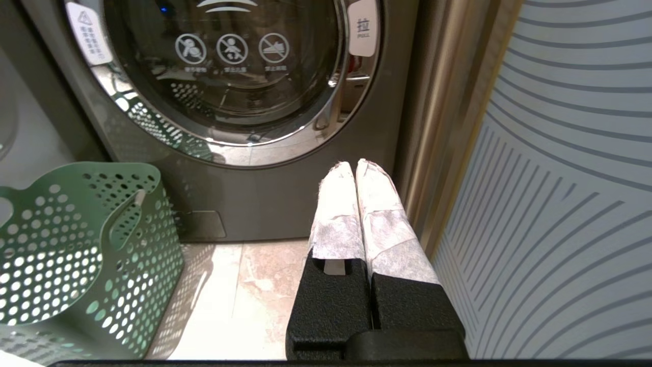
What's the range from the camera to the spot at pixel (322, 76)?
about 64.4 cm
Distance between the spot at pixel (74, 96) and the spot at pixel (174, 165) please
about 24.0 cm
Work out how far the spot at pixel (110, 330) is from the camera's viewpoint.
about 58.9 cm
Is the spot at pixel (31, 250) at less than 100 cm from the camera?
yep
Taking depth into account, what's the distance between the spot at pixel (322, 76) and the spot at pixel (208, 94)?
about 22.5 cm
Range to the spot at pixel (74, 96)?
about 69.0 cm
